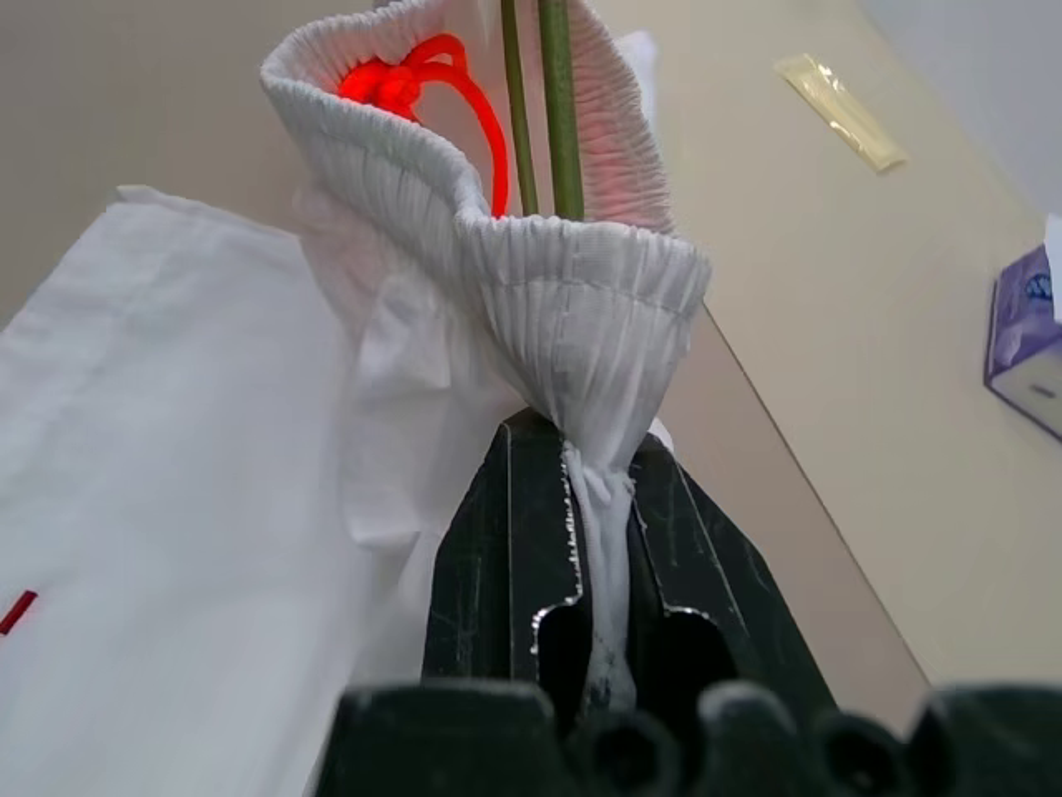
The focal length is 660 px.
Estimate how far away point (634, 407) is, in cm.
7.4
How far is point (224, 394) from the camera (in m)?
0.234
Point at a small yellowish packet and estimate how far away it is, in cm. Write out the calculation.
Pixel: (842, 112)
Endpoints: (789, 56), (897, 167)
Size in pixels = sqrt((897 - 789)^2 + (167 - 56)^2) = 155 px
Real size: about 13.4 cm
Distance = focal length * real size / size in pixels = 660 * 13.4 / 155 = 57.1 cm
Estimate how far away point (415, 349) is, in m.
0.127
